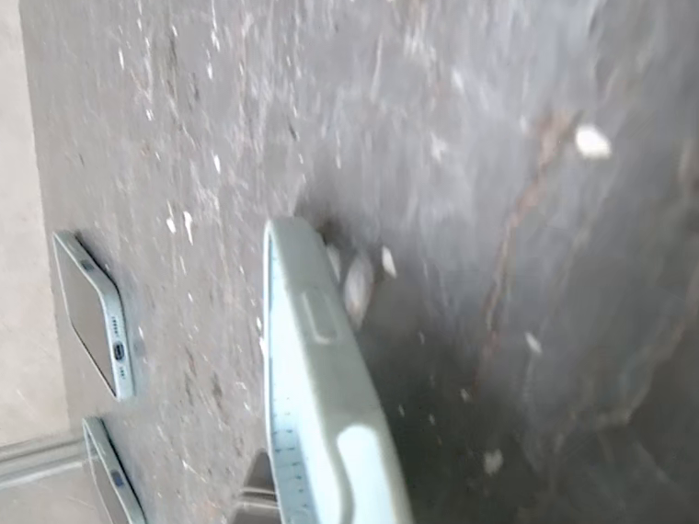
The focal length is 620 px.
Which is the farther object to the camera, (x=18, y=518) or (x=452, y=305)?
(x=18, y=518)

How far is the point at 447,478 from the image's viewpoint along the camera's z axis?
0.129 m

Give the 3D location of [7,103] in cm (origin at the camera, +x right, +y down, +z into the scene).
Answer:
(-28.2, -11.9, 60.5)

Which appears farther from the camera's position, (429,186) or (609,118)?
(429,186)

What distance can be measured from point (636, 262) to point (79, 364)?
2.116 ft

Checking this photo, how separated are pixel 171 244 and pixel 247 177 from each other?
0.099 m

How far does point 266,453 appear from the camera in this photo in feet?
0.729

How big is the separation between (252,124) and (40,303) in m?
0.640

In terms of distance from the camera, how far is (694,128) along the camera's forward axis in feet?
0.246

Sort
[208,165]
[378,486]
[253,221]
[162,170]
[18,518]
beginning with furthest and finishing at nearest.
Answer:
[18,518], [162,170], [208,165], [253,221], [378,486]

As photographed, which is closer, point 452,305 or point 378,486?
point 378,486

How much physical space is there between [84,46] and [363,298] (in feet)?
0.925

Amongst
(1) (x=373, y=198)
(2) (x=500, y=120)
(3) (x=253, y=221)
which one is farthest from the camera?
(3) (x=253, y=221)

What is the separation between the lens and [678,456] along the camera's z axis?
7.9cm

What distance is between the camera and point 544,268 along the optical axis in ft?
0.324

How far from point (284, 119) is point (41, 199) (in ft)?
1.720

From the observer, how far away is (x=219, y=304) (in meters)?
0.247

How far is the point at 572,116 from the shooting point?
3.60 inches

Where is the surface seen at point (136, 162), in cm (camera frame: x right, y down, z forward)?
(-9.5, -4.0, 31.7)

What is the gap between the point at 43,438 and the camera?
891 mm

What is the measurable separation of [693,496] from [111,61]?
0.311 meters

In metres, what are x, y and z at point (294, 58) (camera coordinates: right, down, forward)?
(-0.012, -0.045, 0.166)

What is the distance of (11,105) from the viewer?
607mm
